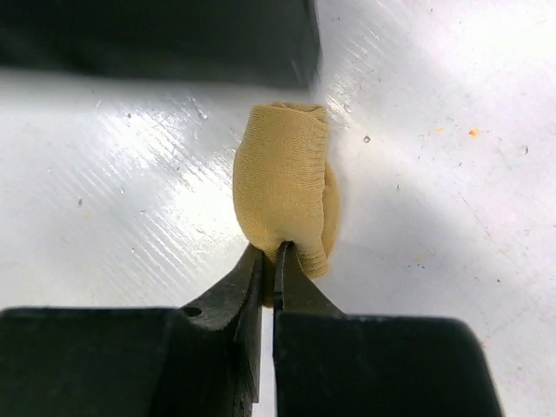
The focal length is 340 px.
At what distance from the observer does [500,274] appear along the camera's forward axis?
14.6 centimetres

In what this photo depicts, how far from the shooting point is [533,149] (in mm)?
138

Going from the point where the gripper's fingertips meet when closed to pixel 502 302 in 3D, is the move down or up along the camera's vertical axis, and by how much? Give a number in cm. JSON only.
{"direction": "down", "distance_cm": 2.3}

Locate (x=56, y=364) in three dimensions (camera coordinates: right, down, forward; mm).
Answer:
(-21, 15, 31)

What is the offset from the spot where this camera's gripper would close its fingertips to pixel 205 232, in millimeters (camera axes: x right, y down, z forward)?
(-33, -6, 14)

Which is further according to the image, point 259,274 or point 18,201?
point 18,201

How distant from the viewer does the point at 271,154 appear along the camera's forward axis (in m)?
0.12

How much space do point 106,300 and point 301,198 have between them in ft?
0.40

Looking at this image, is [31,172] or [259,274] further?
[31,172]

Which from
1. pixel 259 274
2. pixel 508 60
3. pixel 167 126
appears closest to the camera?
pixel 259 274

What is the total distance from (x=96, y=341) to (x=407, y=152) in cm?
13.8

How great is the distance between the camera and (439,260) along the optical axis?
5.86 inches

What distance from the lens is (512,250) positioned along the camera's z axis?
0.14m

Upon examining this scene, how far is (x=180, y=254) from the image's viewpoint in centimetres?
16.6

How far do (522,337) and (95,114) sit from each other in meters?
0.22

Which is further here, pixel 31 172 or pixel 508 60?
pixel 31 172

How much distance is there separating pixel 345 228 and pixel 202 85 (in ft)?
0.30

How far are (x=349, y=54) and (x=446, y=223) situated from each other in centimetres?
8.3

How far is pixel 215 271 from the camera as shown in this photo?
0.17 meters

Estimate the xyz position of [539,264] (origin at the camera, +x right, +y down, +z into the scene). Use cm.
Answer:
(10.8, 2.5, 14.3)

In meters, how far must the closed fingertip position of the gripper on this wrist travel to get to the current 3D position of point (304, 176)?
0.04

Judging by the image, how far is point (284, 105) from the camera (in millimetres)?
130

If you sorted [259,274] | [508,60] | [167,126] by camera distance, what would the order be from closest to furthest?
[259,274]
[508,60]
[167,126]

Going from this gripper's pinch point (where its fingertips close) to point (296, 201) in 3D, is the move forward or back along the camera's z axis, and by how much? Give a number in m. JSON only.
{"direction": "back", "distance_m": 0.023}

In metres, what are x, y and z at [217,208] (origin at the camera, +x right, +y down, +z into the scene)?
(-0.032, 0.001, 0.161)

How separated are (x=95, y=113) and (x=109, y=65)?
0.078ft

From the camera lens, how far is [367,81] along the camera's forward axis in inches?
5.68
